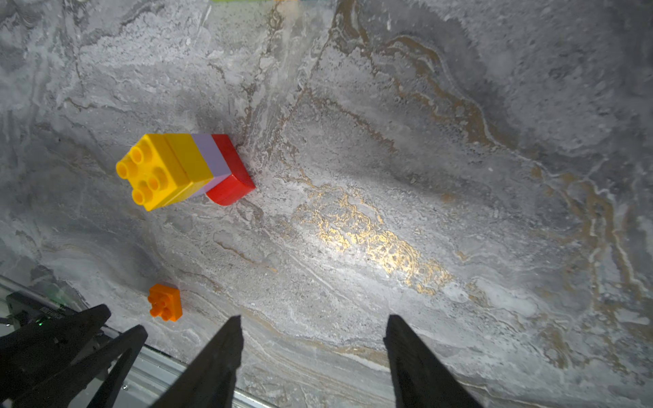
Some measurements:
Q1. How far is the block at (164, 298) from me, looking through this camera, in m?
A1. 0.236 m from the camera.

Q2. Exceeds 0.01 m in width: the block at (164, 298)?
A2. Yes.

